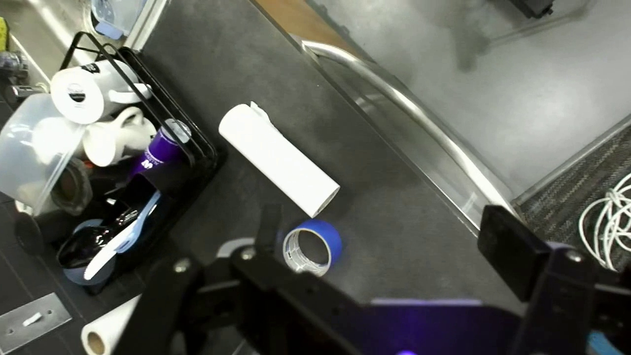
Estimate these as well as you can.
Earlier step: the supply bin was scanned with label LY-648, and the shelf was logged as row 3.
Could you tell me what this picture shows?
It looks down past a dark gripper at a grey kitchen counter with a white roll, another blue roll and a black dish rack full of mugs and containers, next to a curved metal handle.

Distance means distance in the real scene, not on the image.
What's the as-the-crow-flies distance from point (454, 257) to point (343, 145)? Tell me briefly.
23.2 cm

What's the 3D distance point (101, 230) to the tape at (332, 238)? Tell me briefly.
Just about 35.3 cm.

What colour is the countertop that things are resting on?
The countertop is dark grey.

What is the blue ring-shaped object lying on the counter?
A roll of tape.

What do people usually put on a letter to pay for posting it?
A postage stamp.

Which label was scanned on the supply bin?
The supply bin's label was LY-648.

